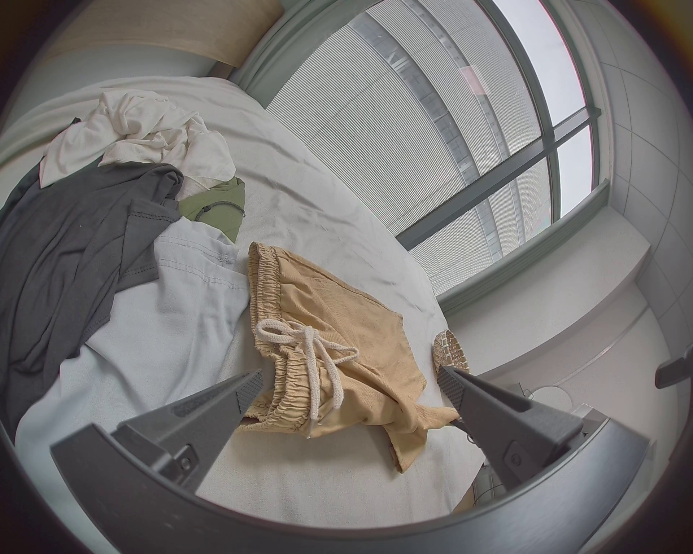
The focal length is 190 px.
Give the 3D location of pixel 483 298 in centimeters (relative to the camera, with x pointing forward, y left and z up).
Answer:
(177.4, -151.1, -23.0)

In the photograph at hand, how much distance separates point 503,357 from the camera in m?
1.387

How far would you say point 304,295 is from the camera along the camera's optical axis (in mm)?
248

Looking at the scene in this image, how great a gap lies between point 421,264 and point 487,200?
2.613ft

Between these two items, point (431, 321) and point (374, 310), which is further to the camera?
point (431, 321)

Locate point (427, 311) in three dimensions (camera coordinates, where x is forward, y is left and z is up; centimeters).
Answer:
(89.9, -41.5, -17.6)

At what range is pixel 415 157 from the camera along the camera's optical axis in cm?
108.7

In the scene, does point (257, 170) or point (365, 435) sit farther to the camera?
point (257, 170)

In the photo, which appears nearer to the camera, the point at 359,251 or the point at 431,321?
the point at 359,251

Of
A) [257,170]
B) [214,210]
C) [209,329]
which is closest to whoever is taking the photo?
[209,329]

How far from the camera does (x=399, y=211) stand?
138.0 centimetres

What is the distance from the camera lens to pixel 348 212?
74.3 cm

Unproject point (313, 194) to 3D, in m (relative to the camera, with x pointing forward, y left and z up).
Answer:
(0.561, 0.103, 0.263)

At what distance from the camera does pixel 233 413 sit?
0.060 meters

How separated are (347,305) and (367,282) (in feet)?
0.476

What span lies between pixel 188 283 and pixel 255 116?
801mm

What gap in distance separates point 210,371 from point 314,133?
4.138 feet

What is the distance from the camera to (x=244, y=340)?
19.5 cm

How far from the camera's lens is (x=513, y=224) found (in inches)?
52.99

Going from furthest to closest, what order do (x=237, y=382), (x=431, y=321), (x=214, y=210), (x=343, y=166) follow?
(x=343, y=166)
(x=431, y=321)
(x=214, y=210)
(x=237, y=382)

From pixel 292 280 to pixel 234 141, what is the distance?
1.384 feet

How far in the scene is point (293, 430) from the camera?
4.66 inches

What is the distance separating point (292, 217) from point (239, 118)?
46.8 centimetres
